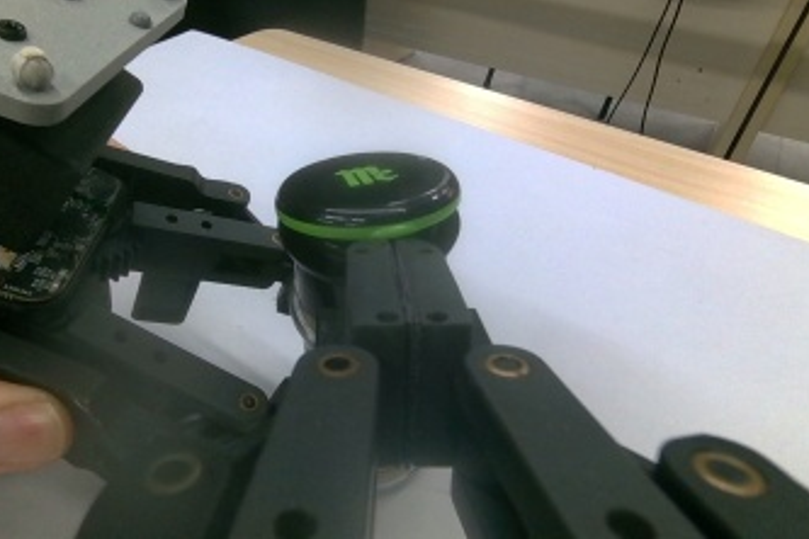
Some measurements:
* **the green-rimmed lid located at <365, 195> depth value:** 12.4 centimetres
* **the green-rimmed lid located at <365, 195> len:** 4.3 centimetres
